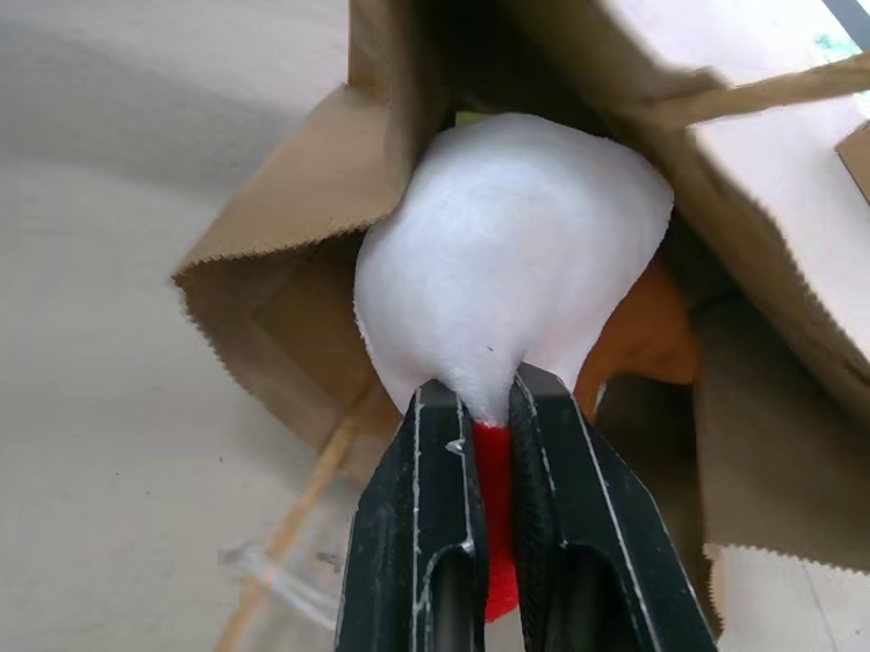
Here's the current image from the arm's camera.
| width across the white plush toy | 4.6 centimetres |
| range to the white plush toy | 9.2 centimetres |
